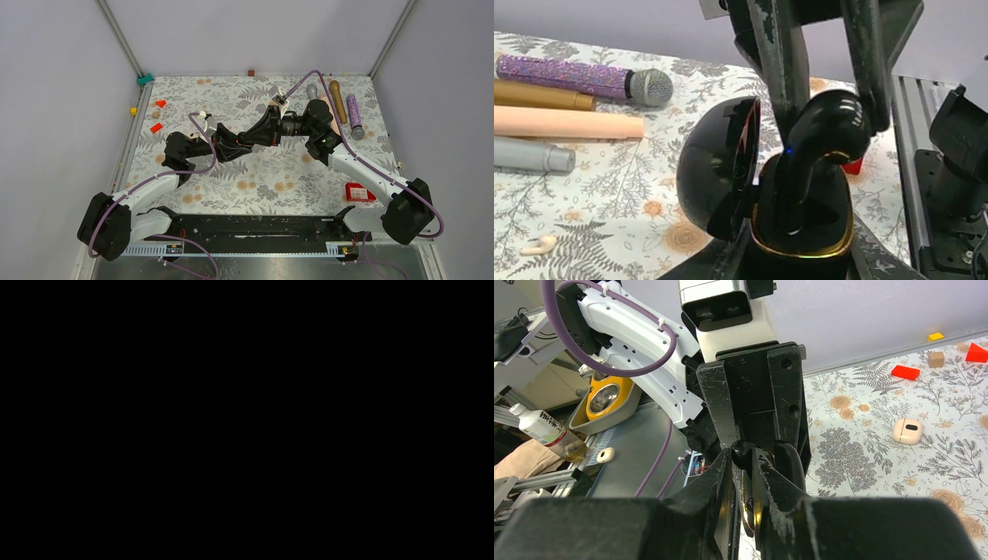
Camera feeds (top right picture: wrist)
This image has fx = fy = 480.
Question: camera to the surface at x=912, y=62 distance pls
Answer: 30.9 inches

Question: distance from camera to the hinged lid at x=716, y=168?
Answer: 3.9 inches

Question: Of the surface at x=662, y=87 and the surface at x=727, y=29, which is a longer way from the camera?
Answer: The surface at x=727, y=29

Question: how far is the hinged lid at x=716, y=168 from the surface at x=876, y=128 in real life
Answer: 1.3 inches

Question: Tell me which of the surface at x=624, y=222 and the surface at x=876, y=128 is more distant from the lens.
Answer: The surface at x=624, y=222

Question: Distance of the surface at x=559, y=105 from the lens?
Answer: 25.5 inches

Question: How far back from the lens is the surface at x=825, y=43?
Answer: 30.7 inches

